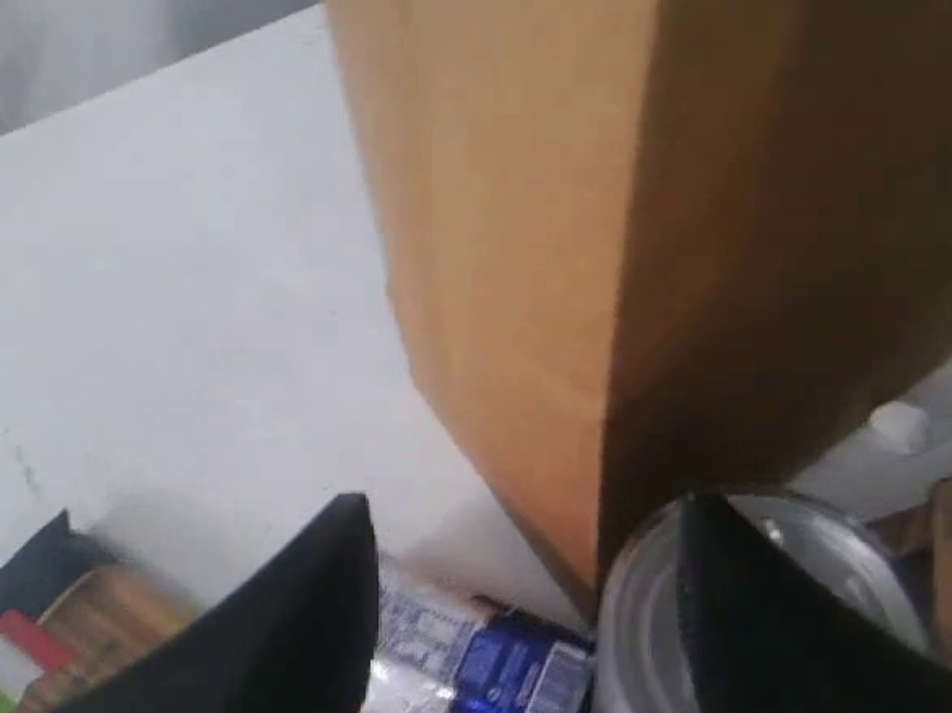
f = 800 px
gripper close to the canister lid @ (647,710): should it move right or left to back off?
left
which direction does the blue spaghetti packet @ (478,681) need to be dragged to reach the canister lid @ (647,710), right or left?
right
